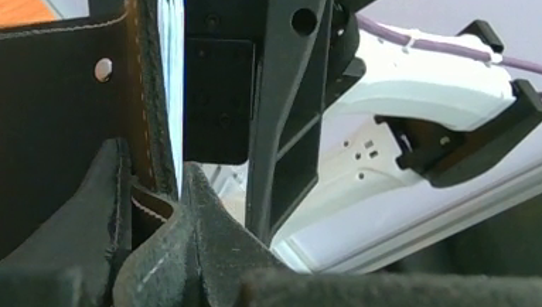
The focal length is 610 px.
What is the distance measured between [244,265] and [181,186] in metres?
0.041

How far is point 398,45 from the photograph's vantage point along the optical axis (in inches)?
17.15

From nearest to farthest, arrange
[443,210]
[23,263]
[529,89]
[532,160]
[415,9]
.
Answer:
[23,263] < [529,89] < [415,9] < [532,160] < [443,210]

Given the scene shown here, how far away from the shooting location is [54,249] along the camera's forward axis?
8.4 centimetres

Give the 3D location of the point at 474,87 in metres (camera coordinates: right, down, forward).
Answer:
(0.146, -0.050, 0.474)

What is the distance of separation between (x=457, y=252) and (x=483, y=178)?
179.9 centimetres

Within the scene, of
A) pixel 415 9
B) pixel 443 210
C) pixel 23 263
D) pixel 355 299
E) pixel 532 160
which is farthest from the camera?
pixel 443 210

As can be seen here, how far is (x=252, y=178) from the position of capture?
0.176 meters

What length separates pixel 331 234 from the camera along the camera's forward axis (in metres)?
1.008

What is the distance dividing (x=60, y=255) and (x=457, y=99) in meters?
0.434

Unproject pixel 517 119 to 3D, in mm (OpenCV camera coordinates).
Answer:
(187, -28, 510)

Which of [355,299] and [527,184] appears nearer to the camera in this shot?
[355,299]

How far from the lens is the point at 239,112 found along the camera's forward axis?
0.220m

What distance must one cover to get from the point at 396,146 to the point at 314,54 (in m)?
0.373

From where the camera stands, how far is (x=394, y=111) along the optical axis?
457 millimetres

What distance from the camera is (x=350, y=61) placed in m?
0.370

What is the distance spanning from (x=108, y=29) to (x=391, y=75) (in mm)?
290

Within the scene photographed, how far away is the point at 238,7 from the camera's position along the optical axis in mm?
209

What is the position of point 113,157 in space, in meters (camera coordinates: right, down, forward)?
(-0.034, 0.001, 0.130)

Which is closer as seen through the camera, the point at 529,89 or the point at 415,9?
the point at 529,89

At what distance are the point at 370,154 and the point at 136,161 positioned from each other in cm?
47.3

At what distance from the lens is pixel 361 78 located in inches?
15.08

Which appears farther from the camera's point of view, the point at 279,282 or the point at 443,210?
the point at 443,210
